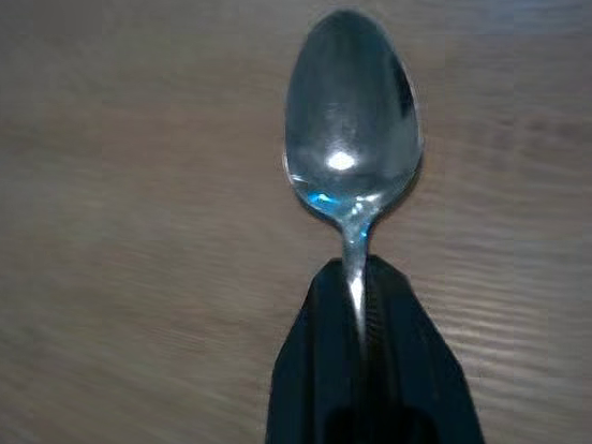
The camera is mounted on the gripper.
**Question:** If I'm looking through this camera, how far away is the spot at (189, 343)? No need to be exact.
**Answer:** 4 inches.

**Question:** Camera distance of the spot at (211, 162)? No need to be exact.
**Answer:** 5 inches.

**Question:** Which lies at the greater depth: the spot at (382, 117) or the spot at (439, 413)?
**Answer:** The spot at (382, 117).

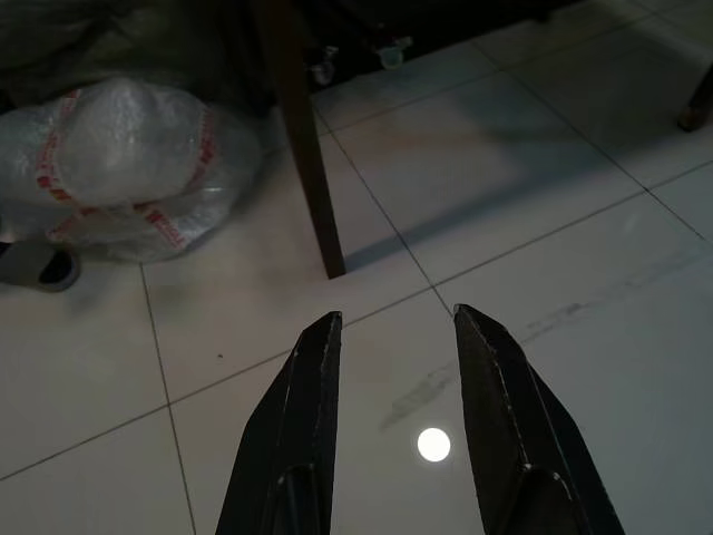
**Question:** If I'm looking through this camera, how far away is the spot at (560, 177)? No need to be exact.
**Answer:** 41 inches.

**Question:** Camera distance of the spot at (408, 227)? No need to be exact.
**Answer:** 38 inches.

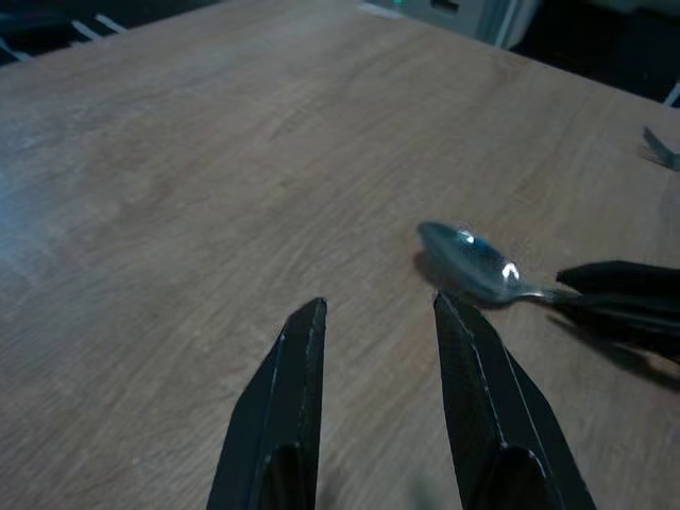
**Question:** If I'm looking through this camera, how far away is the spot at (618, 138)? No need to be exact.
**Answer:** 15 inches.

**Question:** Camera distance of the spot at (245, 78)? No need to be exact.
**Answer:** 15 inches.

